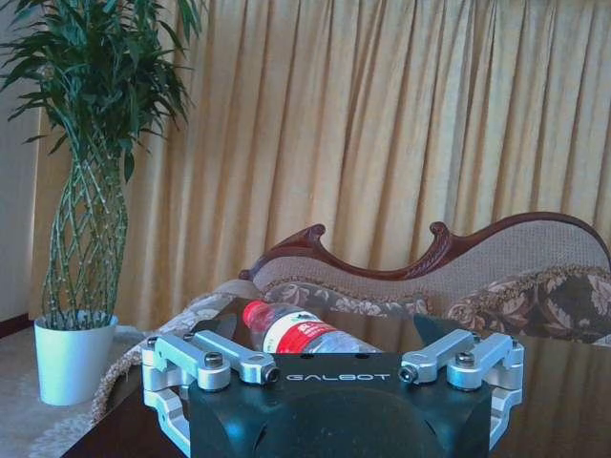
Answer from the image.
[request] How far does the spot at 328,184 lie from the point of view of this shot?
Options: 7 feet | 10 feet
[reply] 7 feet
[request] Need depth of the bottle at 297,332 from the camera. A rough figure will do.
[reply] 1 foot.
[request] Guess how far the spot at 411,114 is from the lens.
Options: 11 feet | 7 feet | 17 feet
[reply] 7 feet
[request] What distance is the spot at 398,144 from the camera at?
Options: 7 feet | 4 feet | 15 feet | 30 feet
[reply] 7 feet
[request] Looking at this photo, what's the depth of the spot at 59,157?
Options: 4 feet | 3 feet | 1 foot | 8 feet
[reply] 8 feet
